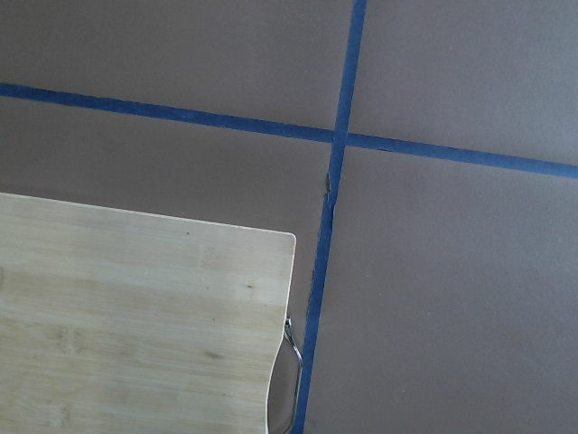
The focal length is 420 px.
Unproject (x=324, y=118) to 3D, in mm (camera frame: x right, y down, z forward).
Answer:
(27, -76, 329)

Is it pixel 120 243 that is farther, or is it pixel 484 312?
pixel 484 312

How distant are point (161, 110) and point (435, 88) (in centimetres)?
21.7

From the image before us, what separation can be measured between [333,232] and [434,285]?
0.092 meters

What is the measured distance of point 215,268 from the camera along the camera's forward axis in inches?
12.47

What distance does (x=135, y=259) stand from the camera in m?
0.315

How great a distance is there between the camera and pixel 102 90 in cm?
32.5

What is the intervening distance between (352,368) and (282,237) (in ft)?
0.395

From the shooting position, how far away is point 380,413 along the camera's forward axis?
33.5 centimetres

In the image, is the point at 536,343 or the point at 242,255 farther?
the point at 536,343

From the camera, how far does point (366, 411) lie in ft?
1.099

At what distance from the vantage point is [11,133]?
0.324 metres

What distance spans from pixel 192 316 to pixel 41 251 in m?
0.123

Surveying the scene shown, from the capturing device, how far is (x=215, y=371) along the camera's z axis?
31.8 cm

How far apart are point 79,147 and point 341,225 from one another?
214 millimetres

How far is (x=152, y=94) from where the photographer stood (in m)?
0.326

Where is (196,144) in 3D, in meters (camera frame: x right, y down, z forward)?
(-0.073, -0.056, 0.328)

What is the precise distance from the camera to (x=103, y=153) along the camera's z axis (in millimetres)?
326

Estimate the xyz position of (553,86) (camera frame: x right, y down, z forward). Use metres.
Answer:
(0.211, -0.103, 0.333)

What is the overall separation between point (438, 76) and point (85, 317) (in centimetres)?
33.0
